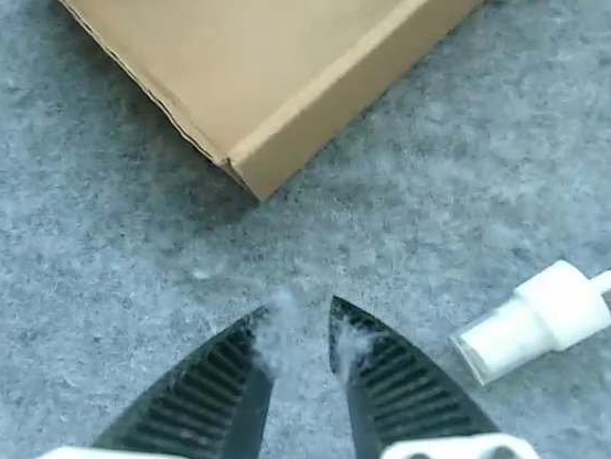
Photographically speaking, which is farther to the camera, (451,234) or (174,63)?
(174,63)

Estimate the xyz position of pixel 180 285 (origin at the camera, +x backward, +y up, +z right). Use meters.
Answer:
(-0.179, -0.020, -0.045)

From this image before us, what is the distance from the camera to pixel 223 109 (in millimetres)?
191

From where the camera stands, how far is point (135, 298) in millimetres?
180

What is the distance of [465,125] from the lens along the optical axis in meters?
0.177

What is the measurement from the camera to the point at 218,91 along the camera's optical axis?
0.193 meters

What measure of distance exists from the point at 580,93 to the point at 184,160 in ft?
0.471

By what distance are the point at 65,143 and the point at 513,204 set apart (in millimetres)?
170

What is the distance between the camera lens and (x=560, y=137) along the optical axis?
17.2 centimetres

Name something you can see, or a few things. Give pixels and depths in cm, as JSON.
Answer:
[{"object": "box", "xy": [315, 97], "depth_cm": 14.0}]

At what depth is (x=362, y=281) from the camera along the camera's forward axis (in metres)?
0.170

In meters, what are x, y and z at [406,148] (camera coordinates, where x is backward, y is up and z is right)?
(-0.178, 0.029, 0.036)

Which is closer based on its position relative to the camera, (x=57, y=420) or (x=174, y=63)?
(x=57, y=420)

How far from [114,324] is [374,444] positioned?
0.122 m

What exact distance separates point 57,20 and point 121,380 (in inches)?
5.98

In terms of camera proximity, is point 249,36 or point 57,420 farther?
point 249,36

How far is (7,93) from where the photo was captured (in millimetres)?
207

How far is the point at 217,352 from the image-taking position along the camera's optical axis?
106 millimetres
